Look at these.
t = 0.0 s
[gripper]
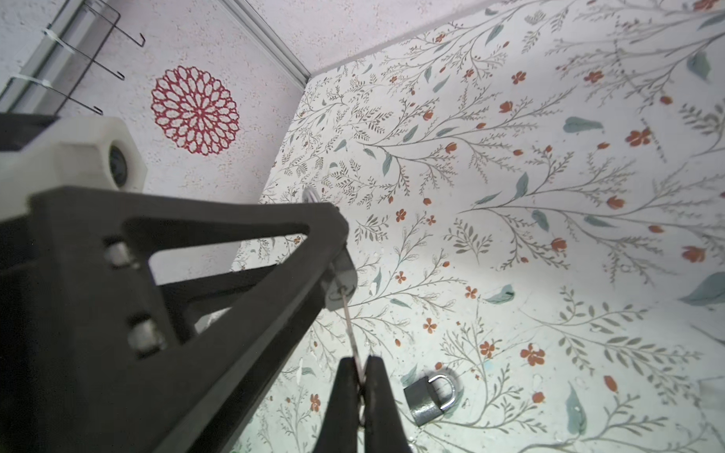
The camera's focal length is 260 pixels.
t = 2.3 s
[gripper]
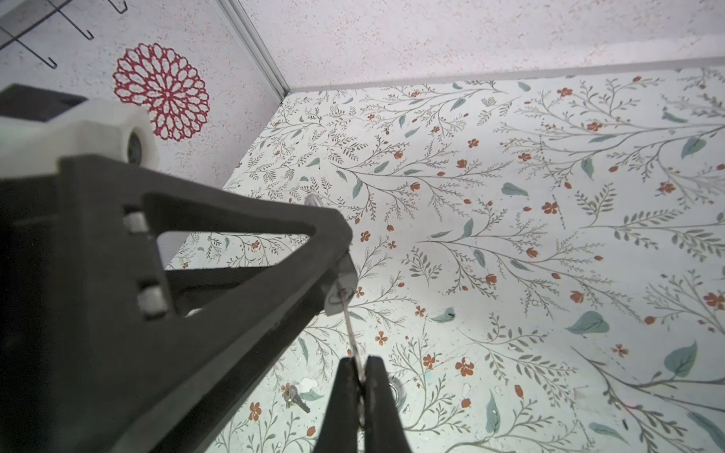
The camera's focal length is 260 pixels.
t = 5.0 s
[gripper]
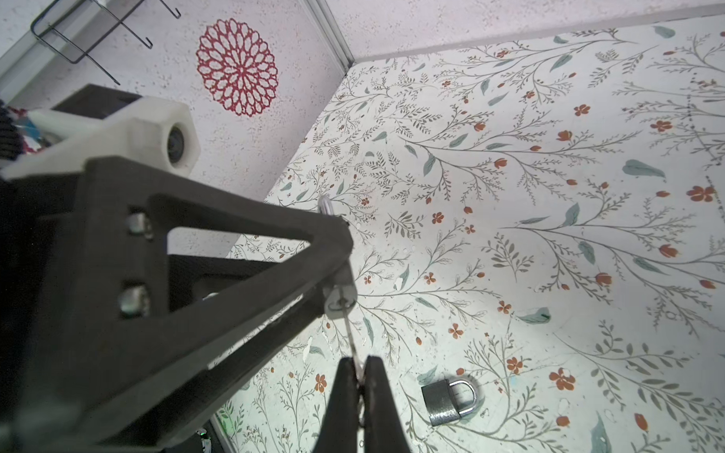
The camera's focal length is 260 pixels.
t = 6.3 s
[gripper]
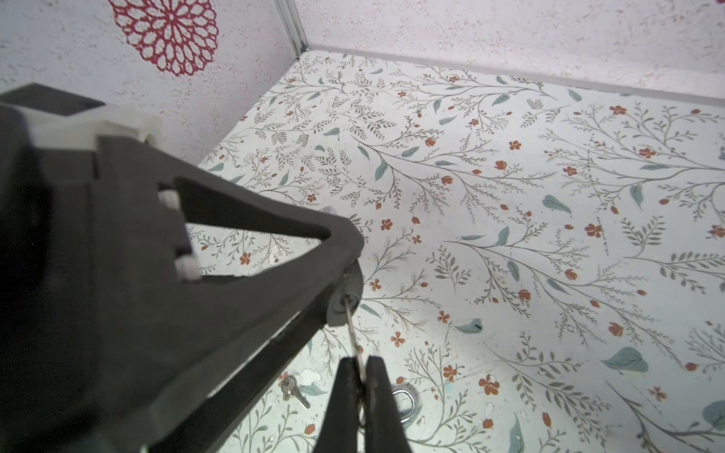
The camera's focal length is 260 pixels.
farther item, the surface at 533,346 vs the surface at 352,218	The surface at 352,218.
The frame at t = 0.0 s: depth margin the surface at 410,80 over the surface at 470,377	7.6 in.
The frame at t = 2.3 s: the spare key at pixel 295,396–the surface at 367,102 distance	19.9 in.
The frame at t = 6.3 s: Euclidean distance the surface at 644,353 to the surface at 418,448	8.7 in.
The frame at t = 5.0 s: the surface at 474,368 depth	10.3 in.
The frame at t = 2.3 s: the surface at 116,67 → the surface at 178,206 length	24.2 in.
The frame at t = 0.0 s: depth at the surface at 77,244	2.3 in.
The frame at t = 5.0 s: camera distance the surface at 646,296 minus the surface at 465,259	-3.5 in.
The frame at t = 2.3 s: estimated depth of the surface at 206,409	3.3 in.
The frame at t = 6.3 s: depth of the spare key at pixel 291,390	11.2 in.
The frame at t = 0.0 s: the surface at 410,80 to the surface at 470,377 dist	16.2 in.
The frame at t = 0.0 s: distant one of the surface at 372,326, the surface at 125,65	The surface at 125,65.
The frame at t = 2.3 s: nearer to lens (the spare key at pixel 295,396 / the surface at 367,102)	The spare key at pixel 295,396.
